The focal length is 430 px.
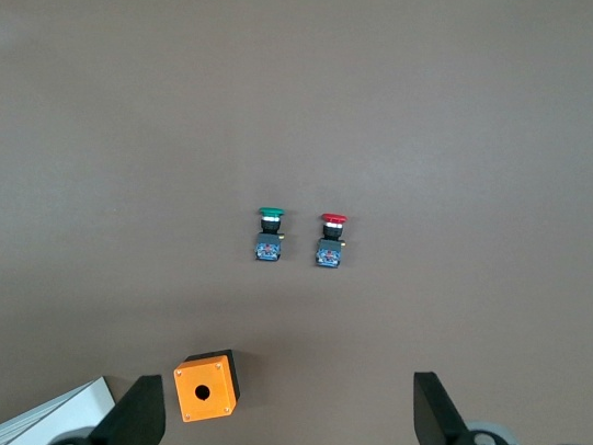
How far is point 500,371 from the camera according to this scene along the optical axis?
63.4cm

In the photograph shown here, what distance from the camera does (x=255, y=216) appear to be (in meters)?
0.663

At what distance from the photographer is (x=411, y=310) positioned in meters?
0.645

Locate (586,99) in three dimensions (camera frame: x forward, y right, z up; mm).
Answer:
(616, 439, 187)

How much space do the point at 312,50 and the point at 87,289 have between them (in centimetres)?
51.8

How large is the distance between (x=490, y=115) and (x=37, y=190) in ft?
2.356

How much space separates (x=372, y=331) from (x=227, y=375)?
22.7 centimetres

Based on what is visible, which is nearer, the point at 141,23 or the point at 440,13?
the point at 440,13

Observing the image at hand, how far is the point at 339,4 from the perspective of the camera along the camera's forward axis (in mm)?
646

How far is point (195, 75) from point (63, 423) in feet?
1.721

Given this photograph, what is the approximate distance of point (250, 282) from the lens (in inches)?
26.23

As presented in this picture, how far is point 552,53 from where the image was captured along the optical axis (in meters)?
0.619

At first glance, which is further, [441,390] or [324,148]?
[324,148]

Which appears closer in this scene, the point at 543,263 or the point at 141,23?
the point at 543,263

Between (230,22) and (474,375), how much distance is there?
2.177ft

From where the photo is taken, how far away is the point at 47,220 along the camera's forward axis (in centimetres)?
69.2

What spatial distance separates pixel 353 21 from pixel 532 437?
27.54 inches

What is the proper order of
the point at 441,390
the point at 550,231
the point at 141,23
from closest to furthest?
1. the point at 441,390
2. the point at 550,231
3. the point at 141,23

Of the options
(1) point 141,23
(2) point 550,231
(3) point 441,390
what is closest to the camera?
(3) point 441,390

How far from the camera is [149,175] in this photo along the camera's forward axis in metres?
0.677

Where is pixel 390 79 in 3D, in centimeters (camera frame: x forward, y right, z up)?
(64.1, 14.4, 21.8)

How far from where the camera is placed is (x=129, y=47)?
0.676 meters

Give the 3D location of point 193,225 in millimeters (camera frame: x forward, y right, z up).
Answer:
(672, -160, -5)
